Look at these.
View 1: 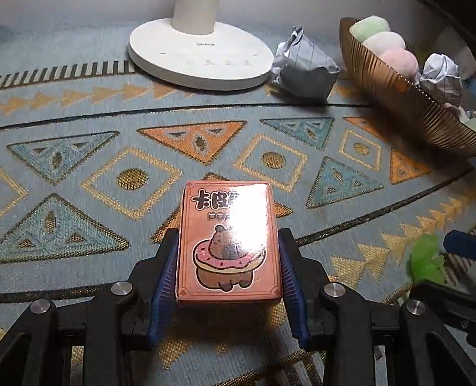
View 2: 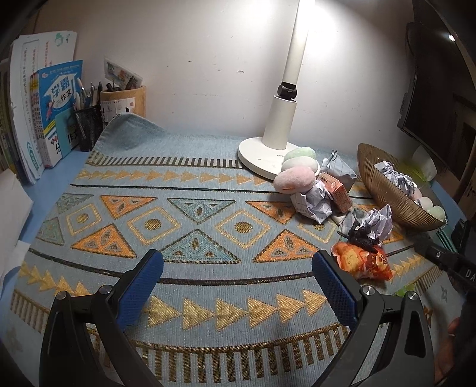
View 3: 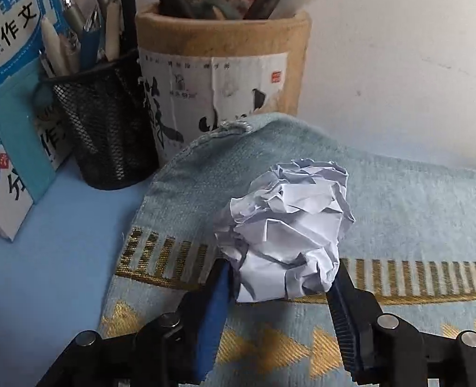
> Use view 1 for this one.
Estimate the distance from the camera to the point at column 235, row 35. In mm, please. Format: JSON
{"value_mm": 294}
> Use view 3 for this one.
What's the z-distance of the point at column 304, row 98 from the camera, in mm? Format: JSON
{"value_mm": 204}
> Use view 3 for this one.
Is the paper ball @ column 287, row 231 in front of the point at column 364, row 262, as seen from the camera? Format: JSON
{"value": true}
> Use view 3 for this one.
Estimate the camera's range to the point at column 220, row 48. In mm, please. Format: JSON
{"value_mm": 111}
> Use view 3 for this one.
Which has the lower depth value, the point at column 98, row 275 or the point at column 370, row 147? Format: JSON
{"value": "point at column 98, row 275"}
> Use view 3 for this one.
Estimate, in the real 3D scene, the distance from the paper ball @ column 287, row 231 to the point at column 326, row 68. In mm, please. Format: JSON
{"value_mm": 143}
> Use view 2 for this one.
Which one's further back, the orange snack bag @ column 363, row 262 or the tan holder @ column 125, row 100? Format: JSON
{"value": "tan holder"}
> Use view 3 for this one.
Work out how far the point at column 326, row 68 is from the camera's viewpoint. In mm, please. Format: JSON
{"value_mm": 185}
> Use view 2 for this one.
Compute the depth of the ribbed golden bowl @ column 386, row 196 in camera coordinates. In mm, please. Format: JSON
{"value_mm": 220}
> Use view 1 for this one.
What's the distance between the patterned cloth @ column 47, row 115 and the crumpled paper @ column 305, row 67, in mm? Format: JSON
{"value_mm": 216}
